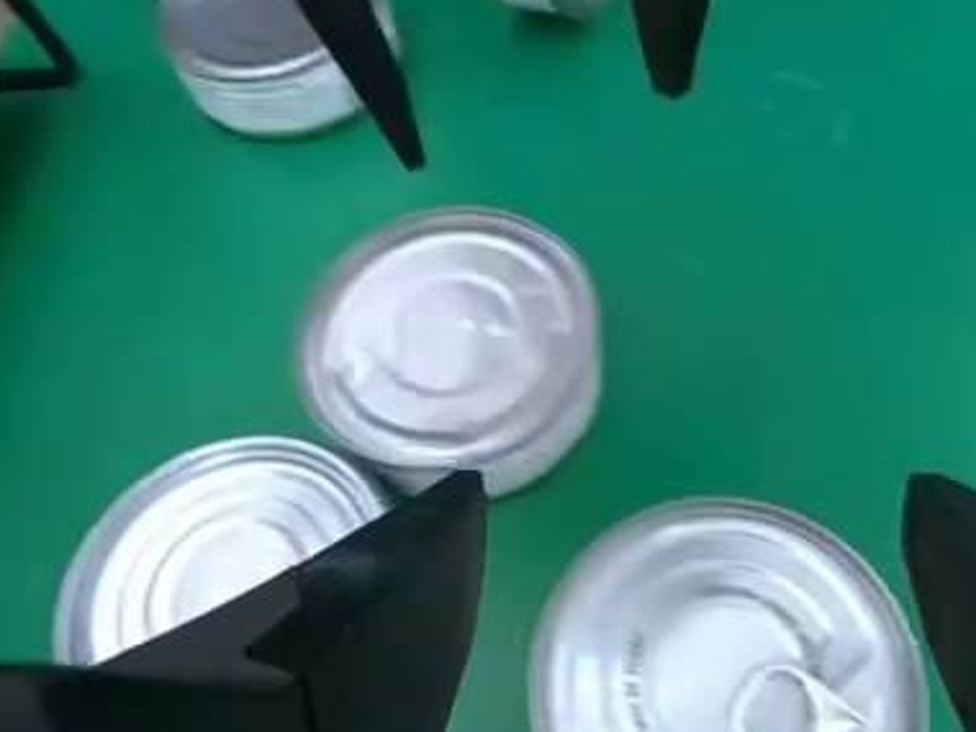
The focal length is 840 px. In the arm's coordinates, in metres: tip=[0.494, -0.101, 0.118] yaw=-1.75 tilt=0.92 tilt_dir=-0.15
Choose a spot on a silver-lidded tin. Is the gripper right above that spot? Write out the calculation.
Silver-lidded tin: pixel (250, 504)
Spot straight below the gripper: (673, 674)
Gap right in the image ≈ -0.103 m
Gap up in the image ≈ 0.041 m
Image right, in the arm's axes = (cos(yaw), sin(yaw)) = (cos(-1.75), sin(-1.75)) = (-0.178, -0.984)
Image up, in the arm's axes = (-sin(yaw), cos(yaw)) = (0.984, -0.178)
Move = gap right · image right + gap up · image up = -0.103 · (-0.178, -0.984) + 0.041 · (0.984, -0.178) = (0.059, 0.094) m
New position = tip + move = (0.494, -0.101) + (0.059, 0.094) = (0.553, -0.007) m
Distance to move = √(0.059² + 0.094²) = 0.111 m
Lined up (within 0.02 m)? 0.111 ≥ 0.02, so no
